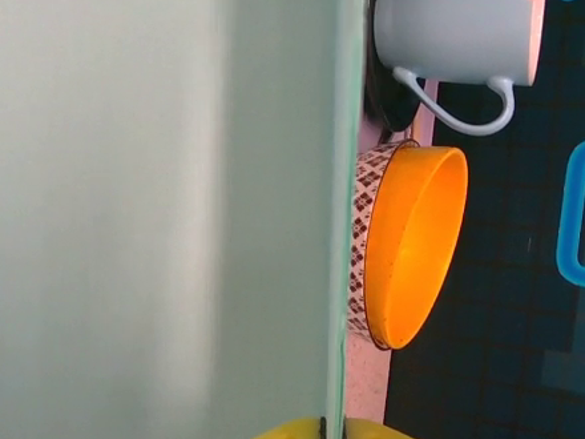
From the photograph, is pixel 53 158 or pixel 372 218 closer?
pixel 53 158

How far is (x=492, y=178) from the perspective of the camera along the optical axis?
1.587 feet

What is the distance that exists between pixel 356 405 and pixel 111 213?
335mm

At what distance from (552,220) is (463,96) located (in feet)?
0.47

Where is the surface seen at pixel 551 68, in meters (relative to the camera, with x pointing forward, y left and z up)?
(0.465, -0.235, 0.137)

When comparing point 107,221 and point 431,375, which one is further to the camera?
point 431,375

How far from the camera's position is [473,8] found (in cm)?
31.9

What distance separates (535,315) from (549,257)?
0.06 m

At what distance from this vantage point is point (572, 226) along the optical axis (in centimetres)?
45.1

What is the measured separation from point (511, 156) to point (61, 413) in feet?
1.42

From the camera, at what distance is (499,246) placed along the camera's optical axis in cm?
47.8

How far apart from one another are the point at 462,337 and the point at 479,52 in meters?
0.28

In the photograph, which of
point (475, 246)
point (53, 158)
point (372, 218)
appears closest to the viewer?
point (53, 158)

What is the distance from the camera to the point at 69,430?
0.17m

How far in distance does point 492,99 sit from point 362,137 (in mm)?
187

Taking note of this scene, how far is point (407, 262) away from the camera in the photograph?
31.5 centimetres

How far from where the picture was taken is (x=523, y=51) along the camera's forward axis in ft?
1.03

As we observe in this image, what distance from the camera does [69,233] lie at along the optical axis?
0.16 meters

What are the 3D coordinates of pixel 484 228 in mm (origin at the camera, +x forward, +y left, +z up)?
(485, -183, -8)

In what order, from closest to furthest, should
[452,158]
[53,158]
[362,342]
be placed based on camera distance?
[53,158]
[452,158]
[362,342]

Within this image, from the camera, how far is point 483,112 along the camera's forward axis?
49.0 cm

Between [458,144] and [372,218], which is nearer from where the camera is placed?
[372,218]

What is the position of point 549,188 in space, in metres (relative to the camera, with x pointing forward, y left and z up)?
(0.461, -0.234, 0.029)
